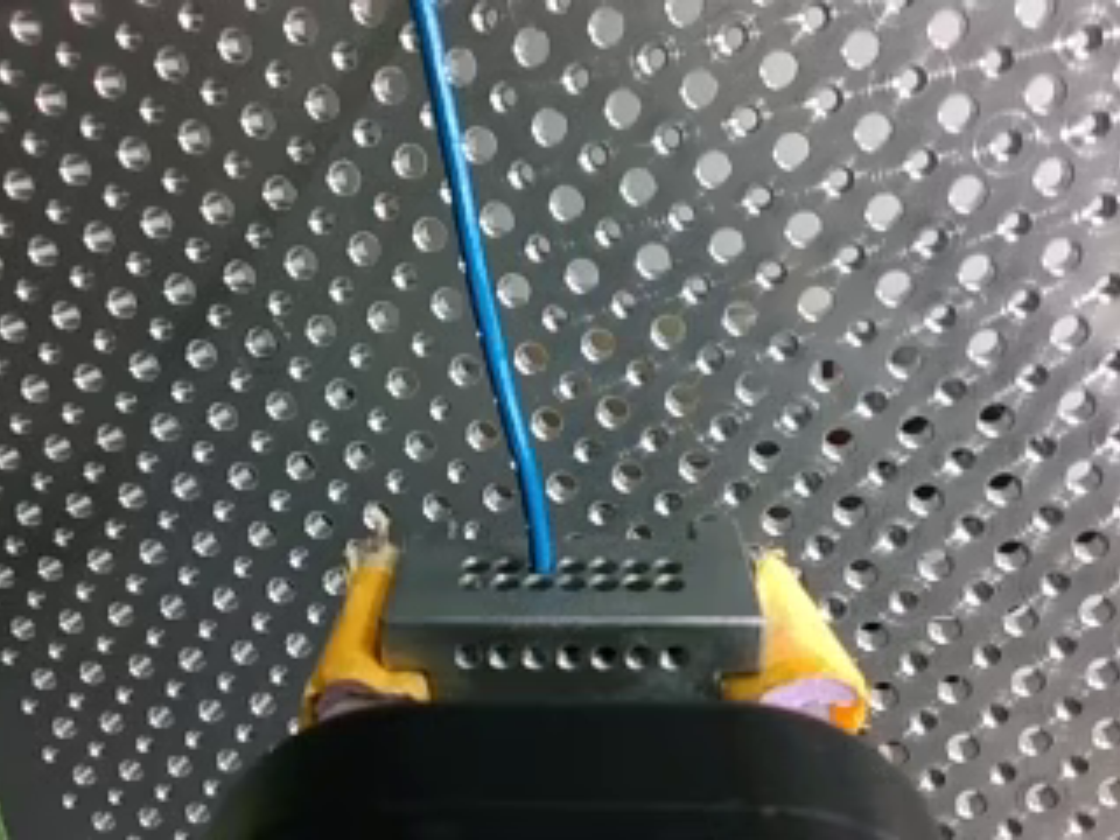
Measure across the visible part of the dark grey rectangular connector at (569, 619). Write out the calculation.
Physical size: about 4.0 cm
Edge pixels: (382, 630), (759, 609)
Size in the image = sqrt((759 - 382)^2 + (630 - 609)^2) = 378 px
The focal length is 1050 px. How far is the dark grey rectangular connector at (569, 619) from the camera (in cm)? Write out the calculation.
Distance = focal length * physical size / size in the image = 1050 * 4.0 / 378 = 11.1 cm
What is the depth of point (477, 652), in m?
0.11
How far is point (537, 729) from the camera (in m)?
0.08
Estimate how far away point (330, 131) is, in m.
0.29
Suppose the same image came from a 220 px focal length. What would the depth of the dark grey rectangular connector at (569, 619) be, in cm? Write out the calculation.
Distance = focal length * physical size / size in the image = 220 * 4.0 / 378 = 2.3 cm
